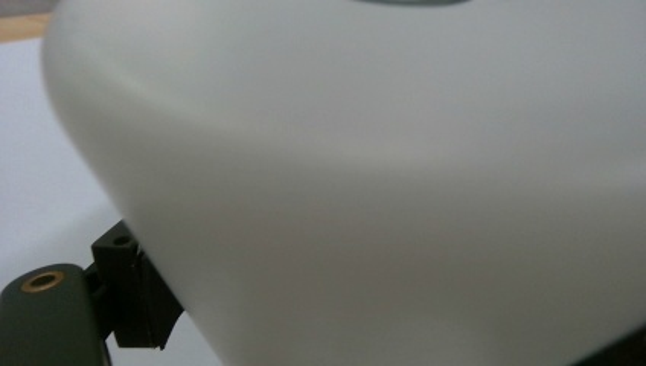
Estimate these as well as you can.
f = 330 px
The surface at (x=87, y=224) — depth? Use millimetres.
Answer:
About 192mm from the camera.
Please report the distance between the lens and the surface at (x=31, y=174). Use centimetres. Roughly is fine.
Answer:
Maybe 21cm.
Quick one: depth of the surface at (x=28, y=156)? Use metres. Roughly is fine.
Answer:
Maybe 0.21m.
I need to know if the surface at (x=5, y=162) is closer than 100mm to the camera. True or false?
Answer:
false
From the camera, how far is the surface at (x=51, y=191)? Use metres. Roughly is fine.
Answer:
The surface at (x=51, y=191) sits about 0.20m away.
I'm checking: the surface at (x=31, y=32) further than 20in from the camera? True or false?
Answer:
false
